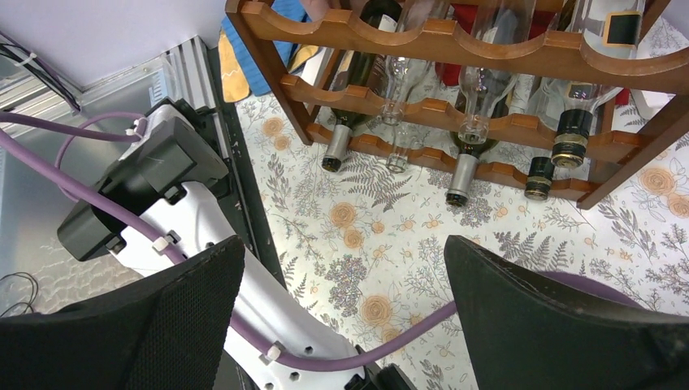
How far must the fingertips go to be at the rack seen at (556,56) in centimeters?
24.9

Which side of the fingers is the wine bottle seen at (606,20) on, and how far over in centimeters? Count right as positive.
26.4

What's the camera depth reading for the wine bottle seen at (606,20) in centimeters?
35.4

